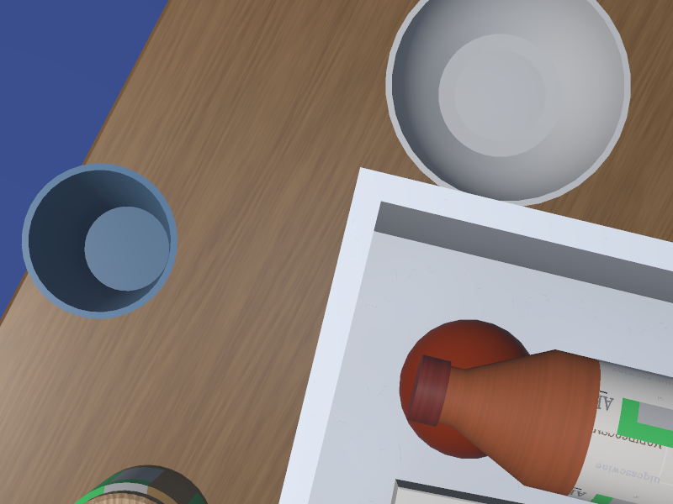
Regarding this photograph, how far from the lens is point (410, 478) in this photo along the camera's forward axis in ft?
2.617

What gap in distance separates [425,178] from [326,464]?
0.152 meters

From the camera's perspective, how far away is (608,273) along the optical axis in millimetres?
686

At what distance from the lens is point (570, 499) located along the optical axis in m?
0.797

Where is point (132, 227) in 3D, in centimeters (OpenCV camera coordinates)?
(-10.2, -1.2, 80.1)

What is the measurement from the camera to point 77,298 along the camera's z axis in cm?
73.3

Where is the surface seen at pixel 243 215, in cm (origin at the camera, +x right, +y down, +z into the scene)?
(-4.7, -1.8, 80.5)

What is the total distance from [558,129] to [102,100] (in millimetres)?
970

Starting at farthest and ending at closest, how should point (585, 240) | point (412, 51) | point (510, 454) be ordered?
1. point (412, 51)
2. point (510, 454)
3. point (585, 240)

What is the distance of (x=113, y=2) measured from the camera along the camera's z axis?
1.699 metres

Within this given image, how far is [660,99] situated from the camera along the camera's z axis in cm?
80.7

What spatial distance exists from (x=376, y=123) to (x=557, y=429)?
0.203 m

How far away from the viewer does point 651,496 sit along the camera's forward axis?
0.688 metres

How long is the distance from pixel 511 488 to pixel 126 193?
0.240 meters

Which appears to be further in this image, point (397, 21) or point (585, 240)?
point (397, 21)

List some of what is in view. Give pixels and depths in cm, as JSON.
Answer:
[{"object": "bottle", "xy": [559, 422], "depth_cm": 68.1}]

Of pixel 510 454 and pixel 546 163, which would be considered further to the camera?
pixel 546 163

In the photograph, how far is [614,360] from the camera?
800 millimetres
